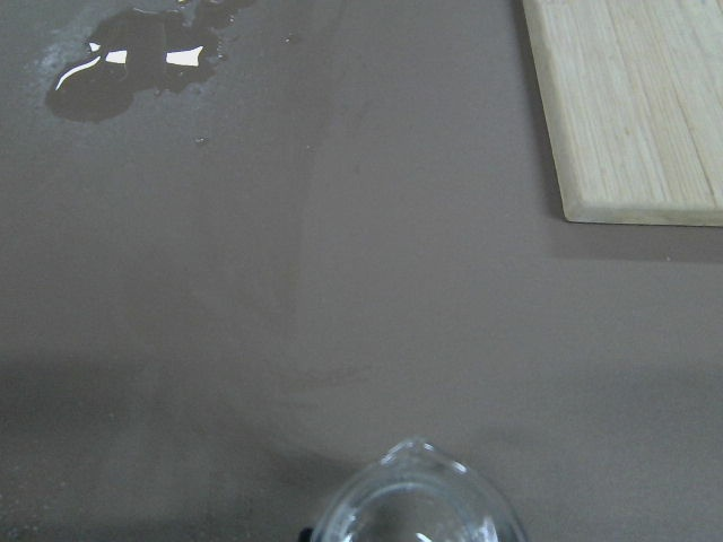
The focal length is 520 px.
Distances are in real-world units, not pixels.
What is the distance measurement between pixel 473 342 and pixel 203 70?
0.206 meters

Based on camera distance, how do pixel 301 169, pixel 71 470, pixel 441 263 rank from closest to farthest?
pixel 71 470, pixel 441 263, pixel 301 169

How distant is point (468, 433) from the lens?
0.671ft

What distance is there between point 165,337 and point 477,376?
130 mm

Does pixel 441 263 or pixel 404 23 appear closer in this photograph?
pixel 441 263

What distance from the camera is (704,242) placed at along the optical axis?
248mm

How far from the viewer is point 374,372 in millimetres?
214

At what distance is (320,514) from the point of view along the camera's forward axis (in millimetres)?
190

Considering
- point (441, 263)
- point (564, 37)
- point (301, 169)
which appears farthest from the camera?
point (564, 37)

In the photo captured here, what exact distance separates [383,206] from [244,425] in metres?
0.117

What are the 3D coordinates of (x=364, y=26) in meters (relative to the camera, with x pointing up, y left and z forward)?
(0.144, -0.001, 0.309)

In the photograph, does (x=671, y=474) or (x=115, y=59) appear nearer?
(x=671, y=474)

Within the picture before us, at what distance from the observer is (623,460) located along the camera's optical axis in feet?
0.663

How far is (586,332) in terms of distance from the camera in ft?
0.741

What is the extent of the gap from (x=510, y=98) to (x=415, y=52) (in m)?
0.061

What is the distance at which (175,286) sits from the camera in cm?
22.8

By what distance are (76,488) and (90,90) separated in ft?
0.656

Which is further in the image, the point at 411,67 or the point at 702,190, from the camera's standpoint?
the point at 411,67

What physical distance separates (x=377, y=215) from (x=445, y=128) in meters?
0.066

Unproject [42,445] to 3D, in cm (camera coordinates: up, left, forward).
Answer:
(-6.7, 12.1, 19.6)

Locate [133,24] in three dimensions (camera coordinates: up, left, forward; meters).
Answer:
(0.142, 0.133, 0.303)

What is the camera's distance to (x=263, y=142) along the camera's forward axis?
0.266 meters

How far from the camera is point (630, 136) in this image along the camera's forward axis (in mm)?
255
